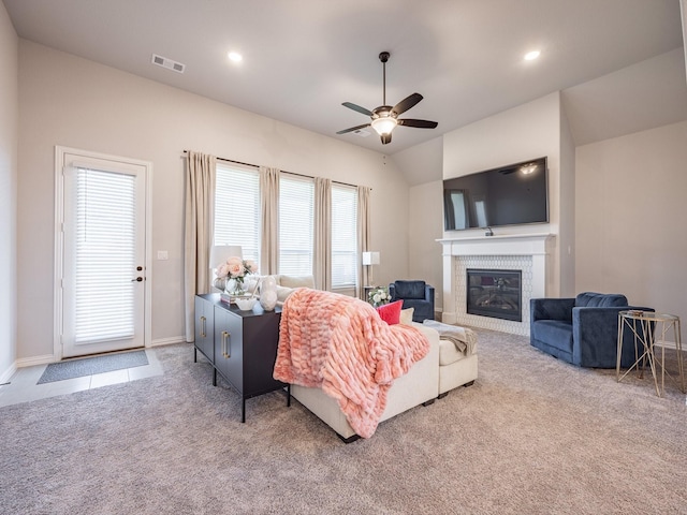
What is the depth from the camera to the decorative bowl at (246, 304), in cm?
244.1
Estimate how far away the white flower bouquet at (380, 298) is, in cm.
382.6
